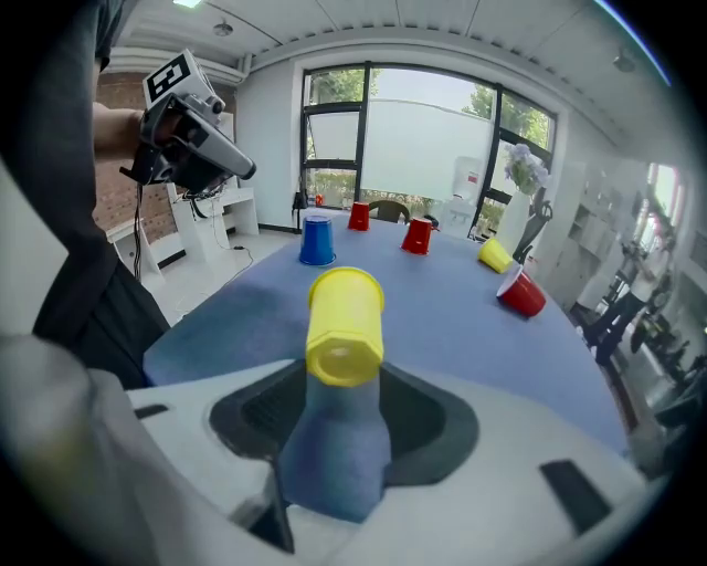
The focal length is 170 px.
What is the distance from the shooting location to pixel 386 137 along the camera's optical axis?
5.743ft

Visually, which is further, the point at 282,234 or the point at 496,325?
the point at 282,234

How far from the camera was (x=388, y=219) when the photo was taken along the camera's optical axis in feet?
6.253

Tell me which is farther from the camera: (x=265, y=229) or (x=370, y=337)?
(x=265, y=229)

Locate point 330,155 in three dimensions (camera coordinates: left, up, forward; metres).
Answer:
(0.178, 1.876, 2.113)

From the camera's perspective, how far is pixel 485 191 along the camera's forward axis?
1.639 meters

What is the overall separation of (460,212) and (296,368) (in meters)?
2.025

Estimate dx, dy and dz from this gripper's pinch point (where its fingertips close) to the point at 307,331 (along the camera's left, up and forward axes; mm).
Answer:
(32, -1, 71)

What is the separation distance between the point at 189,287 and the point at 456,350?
199.6 centimetres

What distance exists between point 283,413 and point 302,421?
5.5cm

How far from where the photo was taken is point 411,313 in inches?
8.35

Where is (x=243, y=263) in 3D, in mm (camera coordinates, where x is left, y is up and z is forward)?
(1144, 212, 1750)

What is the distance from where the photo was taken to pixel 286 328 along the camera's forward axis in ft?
0.579

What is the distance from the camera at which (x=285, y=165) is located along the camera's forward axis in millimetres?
2045

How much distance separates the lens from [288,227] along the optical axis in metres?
2.584

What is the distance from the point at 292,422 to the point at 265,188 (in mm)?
2984

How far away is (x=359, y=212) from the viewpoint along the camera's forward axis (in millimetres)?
461

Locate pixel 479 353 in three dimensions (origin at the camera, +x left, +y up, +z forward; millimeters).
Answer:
(-165, -86, 158)

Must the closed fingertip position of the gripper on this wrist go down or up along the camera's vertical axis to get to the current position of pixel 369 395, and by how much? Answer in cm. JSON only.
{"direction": "down", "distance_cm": 4.3}

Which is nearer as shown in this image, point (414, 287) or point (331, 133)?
point (414, 287)

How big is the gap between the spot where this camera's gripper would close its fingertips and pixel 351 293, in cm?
4.8

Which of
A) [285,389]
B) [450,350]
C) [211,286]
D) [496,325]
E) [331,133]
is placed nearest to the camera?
[285,389]

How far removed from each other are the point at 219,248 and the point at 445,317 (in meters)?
2.433

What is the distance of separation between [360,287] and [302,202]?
8.690 feet

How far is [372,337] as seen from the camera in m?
0.099

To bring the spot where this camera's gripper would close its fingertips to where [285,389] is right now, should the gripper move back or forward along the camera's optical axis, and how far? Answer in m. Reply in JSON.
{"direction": "back", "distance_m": 0.037}

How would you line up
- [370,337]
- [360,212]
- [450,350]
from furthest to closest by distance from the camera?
1. [360,212]
2. [450,350]
3. [370,337]
